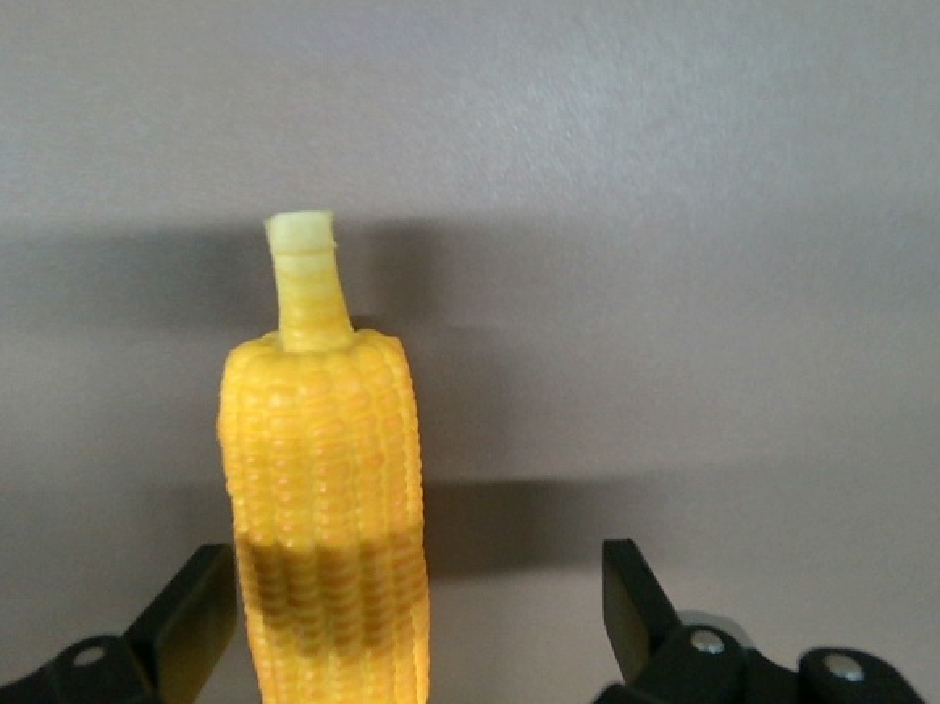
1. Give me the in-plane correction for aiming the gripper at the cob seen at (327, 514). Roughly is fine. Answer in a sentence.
Jog 2cm to the left and 2cm up.
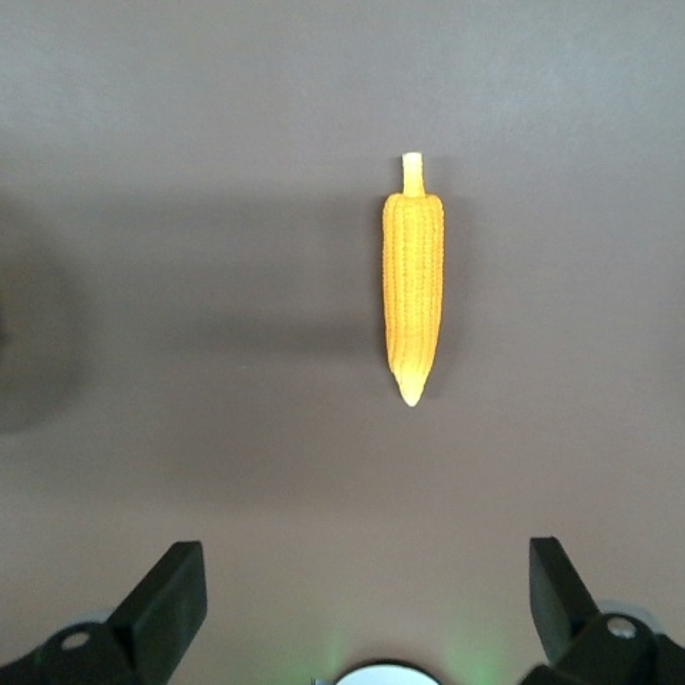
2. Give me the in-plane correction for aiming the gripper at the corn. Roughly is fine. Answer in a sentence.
Jog 2cm to the right and 8cm up.
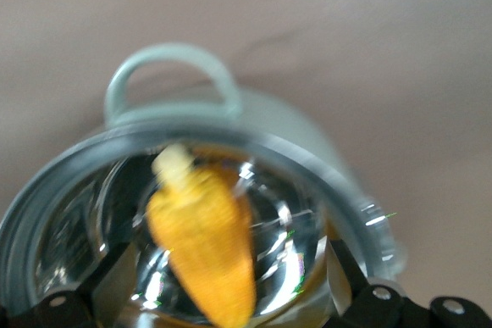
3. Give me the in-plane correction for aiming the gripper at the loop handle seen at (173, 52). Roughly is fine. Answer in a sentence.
Jog 6cm to the left and 11cm up.
